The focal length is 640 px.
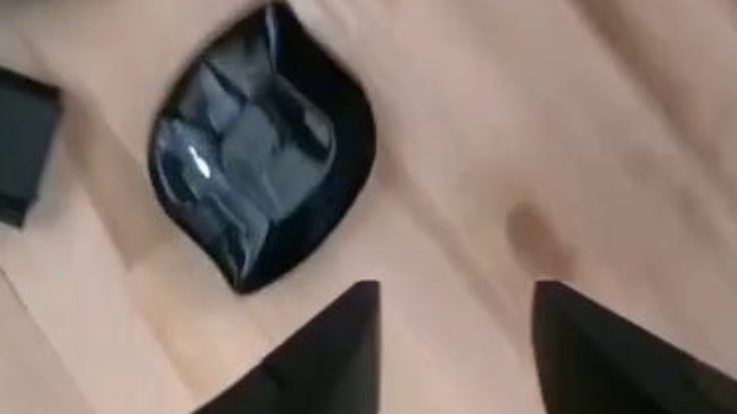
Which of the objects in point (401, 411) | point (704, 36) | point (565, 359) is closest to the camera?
point (565, 359)

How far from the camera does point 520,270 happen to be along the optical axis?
24.8 cm

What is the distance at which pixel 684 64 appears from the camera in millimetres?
231

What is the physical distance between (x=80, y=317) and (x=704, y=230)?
0.262 m

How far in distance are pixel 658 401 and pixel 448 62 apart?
202mm

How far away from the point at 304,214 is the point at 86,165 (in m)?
0.112

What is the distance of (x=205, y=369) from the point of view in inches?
10.97

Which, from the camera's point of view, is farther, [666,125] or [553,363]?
[666,125]

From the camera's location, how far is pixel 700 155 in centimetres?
23.1

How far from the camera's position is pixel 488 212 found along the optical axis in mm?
250

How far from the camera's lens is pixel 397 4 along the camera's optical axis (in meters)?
0.254

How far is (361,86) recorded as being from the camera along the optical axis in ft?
0.848

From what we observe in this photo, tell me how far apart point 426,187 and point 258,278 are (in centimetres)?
7.4

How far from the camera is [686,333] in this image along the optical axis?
23.5 cm

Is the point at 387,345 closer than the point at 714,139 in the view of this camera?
No

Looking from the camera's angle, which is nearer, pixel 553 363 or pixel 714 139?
pixel 553 363

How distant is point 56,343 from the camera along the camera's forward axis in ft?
0.965

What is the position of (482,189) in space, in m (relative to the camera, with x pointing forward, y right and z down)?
(0.250, 0.045, -0.007)

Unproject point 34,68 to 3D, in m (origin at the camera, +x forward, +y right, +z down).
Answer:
(0.292, -0.148, -0.062)

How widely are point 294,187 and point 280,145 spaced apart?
0.016 metres

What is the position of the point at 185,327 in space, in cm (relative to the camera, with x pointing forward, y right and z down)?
(28.0, -7.8, 5.2)

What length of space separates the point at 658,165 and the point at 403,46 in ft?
0.356

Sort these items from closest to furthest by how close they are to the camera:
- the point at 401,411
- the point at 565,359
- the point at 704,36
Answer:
the point at 565,359 < the point at 704,36 < the point at 401,411
